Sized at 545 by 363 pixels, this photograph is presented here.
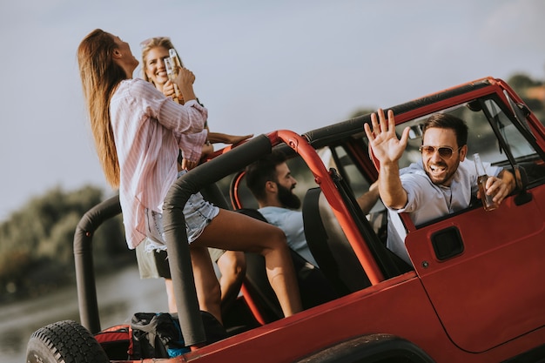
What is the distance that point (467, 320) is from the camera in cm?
290

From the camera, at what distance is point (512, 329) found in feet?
9.92

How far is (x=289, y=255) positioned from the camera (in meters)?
3.17

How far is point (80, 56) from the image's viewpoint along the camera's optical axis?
3.19 m

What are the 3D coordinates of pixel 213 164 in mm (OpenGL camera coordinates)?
(-239, 71, -2754)

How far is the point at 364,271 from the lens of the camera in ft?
9.87

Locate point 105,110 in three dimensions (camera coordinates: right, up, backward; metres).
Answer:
(-0.76, 0.32, -3.08)

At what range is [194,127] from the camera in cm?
303

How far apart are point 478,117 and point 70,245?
10399 millimetres

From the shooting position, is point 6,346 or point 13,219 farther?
point 13,219

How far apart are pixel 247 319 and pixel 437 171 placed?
5.02ft

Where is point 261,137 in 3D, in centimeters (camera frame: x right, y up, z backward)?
(-5, 19, -290)

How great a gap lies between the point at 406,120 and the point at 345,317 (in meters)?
0.98

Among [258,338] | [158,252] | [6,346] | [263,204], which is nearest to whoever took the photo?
[258,338]

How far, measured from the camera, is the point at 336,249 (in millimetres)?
3096

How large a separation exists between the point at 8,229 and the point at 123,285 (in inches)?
127

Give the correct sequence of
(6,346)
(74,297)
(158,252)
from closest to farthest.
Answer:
(158,252) → (6,346) → (74,297)

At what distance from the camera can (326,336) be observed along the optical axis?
8.78ft

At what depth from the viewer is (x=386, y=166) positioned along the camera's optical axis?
2746 mm

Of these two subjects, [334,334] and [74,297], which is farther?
[74,297]

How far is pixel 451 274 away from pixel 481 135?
1.30 metres

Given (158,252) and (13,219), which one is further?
(13,219)

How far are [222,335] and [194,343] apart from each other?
0.39 m
